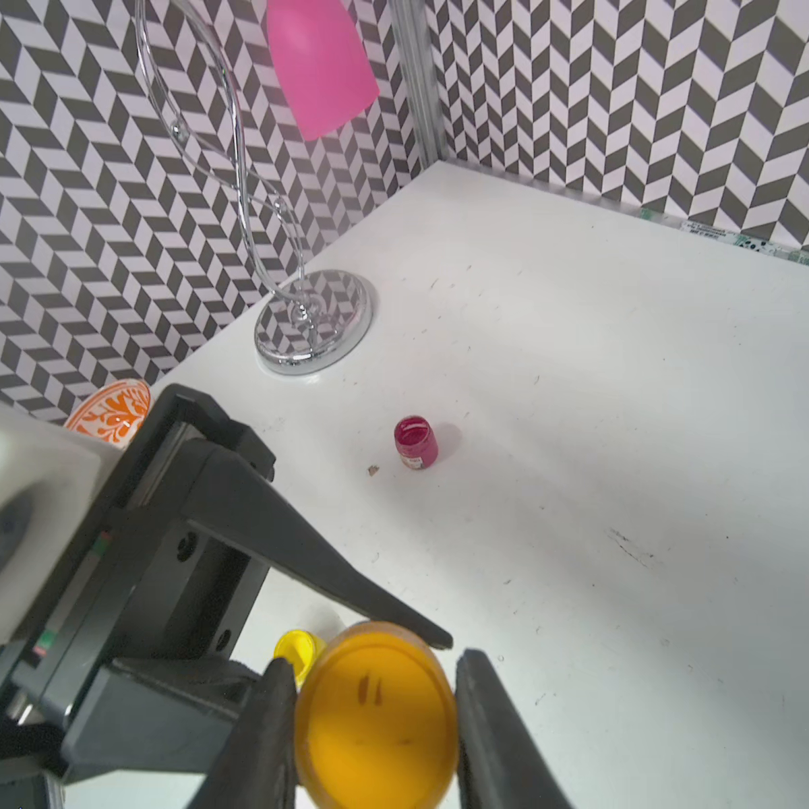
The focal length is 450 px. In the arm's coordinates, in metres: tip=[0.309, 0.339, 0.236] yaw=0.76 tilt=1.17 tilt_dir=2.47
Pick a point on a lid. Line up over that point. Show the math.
Lid: pixel (375, 736)
Where the gripper would land: (374, 684)
Error right in the image ≈ -0.001 m
Error up in the image ≈ -0.008 m
Image right, in the arm's axes = (cos(yaw), sin(yaw)) = (cos(0.76), sin(0.76)) = (0.725, 0.689)
Image up, in the arm's axes = (-sin(yaw), cos(yaw)) = (-0.689, 0.725)
Move = error right · image right + error up · image up = -0.001 · (0.725, 0.689) + (-0.008) · (-0.689, 0.725) = (0.005, -0.006) m
Goal = tip + move = (0.309, 0.339) + (0.005, -0.006) = (0.314, 0.333) m
Length of the move = √(0.005² + (-0.006)²) = 0.008 m
Lined up before the move (within 0.02 m)? 0.008 < 0.02, so yes
